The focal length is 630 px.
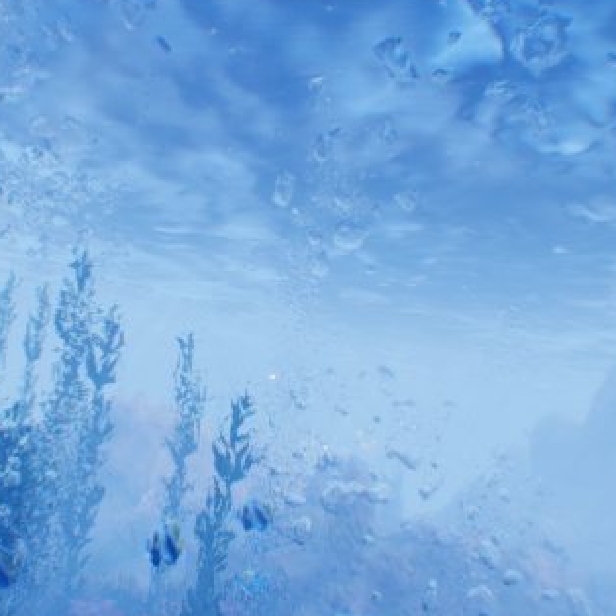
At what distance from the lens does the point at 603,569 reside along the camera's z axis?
24546 millimetres

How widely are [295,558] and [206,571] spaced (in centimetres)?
749

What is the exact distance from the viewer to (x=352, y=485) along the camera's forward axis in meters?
20.6

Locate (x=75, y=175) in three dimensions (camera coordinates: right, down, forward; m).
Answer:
(-8.03, -4.52, 20.67)

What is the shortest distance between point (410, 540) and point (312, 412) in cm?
5079

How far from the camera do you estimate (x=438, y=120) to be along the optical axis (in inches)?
571

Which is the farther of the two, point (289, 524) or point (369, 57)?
point (289, 524)

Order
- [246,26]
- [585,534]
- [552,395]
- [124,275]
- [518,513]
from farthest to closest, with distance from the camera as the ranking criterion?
[552,395] → [124,275] → [518,513] → [585,534] → [246,26]

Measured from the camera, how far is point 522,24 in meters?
11.1

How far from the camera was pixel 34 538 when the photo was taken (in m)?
13.4

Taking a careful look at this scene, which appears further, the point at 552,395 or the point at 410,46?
the point at 552,395

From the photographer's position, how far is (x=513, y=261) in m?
24.4

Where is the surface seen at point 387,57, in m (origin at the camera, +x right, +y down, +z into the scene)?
(1.41, -4.74, 12.32)

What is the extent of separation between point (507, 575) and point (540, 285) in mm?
12709

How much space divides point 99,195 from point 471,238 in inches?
524

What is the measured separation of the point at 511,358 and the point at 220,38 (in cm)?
4023

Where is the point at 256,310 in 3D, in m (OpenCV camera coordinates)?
(-3.84, 0.24, 43.09)

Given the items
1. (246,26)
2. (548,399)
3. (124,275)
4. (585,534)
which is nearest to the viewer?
(246,26)

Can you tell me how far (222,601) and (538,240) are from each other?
1497 centimetres

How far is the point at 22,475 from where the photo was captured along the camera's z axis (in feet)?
28.5

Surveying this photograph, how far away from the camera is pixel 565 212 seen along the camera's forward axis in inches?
749

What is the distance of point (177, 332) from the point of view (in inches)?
2483

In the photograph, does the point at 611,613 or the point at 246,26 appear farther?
the point at 611,613
